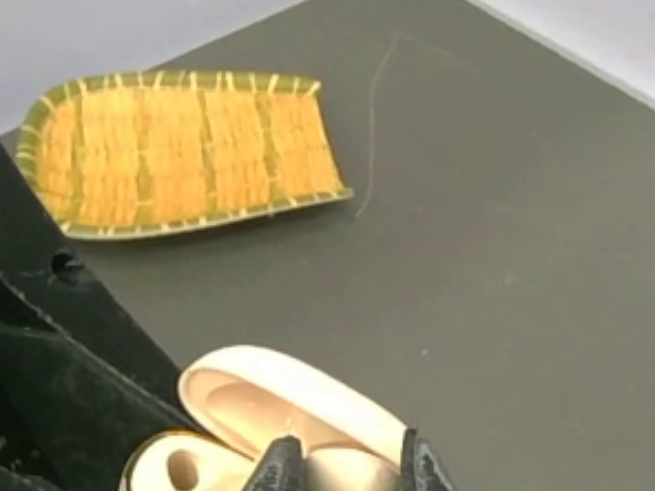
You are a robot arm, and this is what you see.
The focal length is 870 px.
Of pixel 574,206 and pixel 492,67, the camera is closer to pixel 574,206.
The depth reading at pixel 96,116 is 0.64 meters.
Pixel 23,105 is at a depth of 0.71 meters.
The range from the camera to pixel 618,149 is 0.67 meters.
